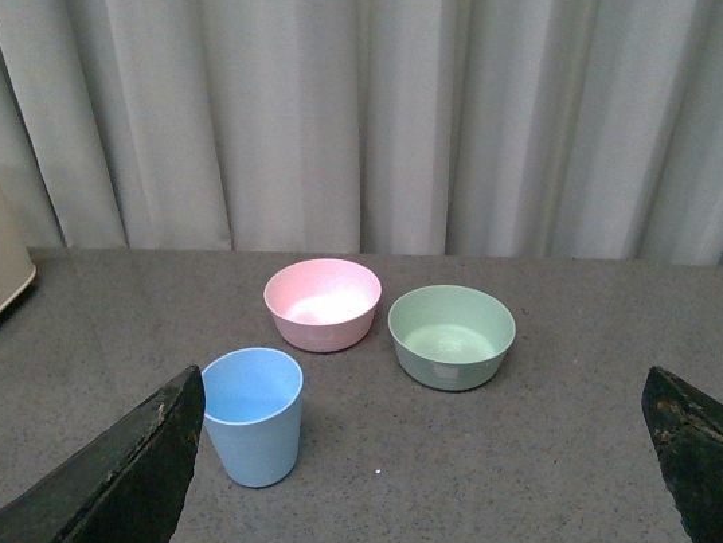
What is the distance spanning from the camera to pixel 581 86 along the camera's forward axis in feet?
2.08

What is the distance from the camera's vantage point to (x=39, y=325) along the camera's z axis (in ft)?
1.91

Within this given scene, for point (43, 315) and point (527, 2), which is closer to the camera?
point (527, 2)

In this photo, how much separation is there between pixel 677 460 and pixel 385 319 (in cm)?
49.8

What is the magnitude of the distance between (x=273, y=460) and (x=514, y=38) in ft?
1.64

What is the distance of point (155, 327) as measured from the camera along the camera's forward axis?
0.58 metres

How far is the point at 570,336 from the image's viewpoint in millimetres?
556

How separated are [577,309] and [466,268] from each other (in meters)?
0.14

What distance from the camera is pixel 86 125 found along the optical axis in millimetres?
626

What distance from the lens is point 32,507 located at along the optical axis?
0.07 m

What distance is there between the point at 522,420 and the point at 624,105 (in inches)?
15.64

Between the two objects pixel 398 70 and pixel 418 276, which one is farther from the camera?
pixel 418 276

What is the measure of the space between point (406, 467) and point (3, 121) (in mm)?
597

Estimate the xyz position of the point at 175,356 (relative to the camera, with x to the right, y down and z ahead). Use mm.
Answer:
(-185, 85, 536)

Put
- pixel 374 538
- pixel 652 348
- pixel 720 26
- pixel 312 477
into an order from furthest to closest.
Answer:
1. pixel 720 26
2. pixel 652 348
3. pixel 312 477
4. pixel 374 538

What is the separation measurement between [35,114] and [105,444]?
0.65 meters

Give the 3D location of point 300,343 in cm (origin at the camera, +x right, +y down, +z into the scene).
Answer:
(-6.0, 7.1, 53.3)

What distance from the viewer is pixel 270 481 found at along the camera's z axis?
1.327 feet

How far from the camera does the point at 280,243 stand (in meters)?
0.71

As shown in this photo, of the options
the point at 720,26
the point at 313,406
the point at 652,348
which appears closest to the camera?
the point at 313,406

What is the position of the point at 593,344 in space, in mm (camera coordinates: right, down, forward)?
(238, 75, 545)

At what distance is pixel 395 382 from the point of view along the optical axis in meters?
0.50

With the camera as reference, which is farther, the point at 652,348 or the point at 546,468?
the point at 652,348
